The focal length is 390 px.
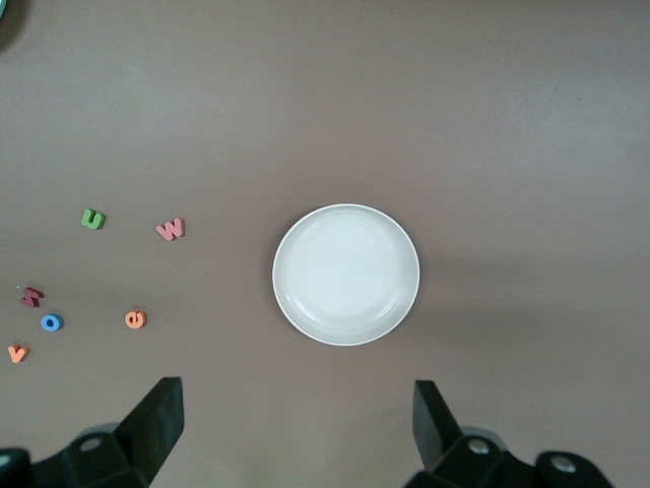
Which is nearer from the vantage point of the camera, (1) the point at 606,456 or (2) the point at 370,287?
(2) the point at 370,287

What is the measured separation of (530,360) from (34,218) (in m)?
0.738

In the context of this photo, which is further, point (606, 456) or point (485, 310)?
point (606, 456)

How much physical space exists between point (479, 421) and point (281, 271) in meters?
0.383

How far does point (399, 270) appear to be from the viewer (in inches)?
21.46

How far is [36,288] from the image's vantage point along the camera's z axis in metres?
0.554

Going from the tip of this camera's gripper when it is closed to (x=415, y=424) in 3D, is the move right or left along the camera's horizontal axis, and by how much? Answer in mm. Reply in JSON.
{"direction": "right", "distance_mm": 43}

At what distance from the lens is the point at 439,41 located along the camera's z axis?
0.498 metres

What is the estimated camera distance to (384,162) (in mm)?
526

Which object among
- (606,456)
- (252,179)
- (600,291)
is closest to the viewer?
(252,179)

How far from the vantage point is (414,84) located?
0.507 meters

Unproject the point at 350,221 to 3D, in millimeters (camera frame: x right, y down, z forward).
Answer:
(32, -33, 532)

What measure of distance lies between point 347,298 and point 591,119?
405 mm

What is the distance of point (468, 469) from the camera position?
9.6 centimetres

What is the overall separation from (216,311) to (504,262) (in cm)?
41.5

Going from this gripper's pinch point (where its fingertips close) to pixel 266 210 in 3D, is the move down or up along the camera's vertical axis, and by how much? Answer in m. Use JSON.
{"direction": "up", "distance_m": 0.107}

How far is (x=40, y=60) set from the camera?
0.498 metres

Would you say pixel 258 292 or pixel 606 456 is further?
pixel 606 456

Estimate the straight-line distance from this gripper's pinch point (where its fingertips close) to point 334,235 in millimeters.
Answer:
383

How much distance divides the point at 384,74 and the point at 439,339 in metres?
0.374

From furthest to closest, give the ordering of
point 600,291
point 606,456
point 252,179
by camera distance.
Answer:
1. point 606,456
2. point 600,291
3. point 252,179

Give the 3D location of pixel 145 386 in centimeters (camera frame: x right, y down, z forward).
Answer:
(-27.3, 21.2, 58.6)

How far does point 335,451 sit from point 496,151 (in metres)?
0.502

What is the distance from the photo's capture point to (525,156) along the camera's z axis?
0.526 metres

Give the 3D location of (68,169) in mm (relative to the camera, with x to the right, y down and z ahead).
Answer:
(-348, -103, 523)

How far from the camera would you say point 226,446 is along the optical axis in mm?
606

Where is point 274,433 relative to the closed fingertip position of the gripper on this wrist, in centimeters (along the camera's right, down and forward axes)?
(-7.0, 23.0, 43.8)
